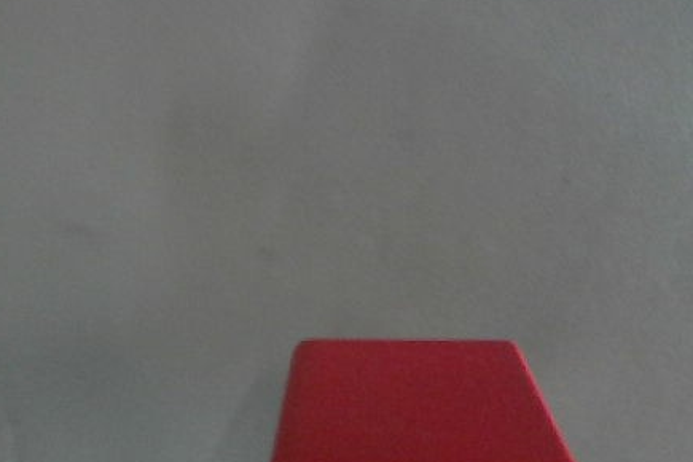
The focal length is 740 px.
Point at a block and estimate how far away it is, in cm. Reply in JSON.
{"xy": [391, 424], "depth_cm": 12.1}
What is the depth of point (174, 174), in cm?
20.2
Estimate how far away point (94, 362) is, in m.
0.21
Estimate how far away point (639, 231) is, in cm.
19.6
